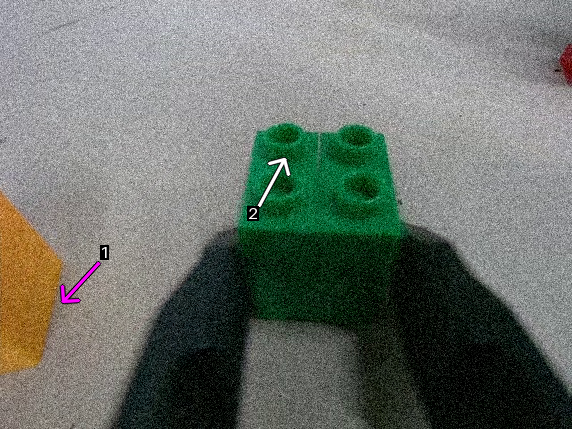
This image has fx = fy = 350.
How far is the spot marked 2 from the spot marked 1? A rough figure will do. 7 centimeters
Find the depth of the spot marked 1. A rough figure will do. 9 centimeters
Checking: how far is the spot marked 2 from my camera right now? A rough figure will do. 8 centimeters
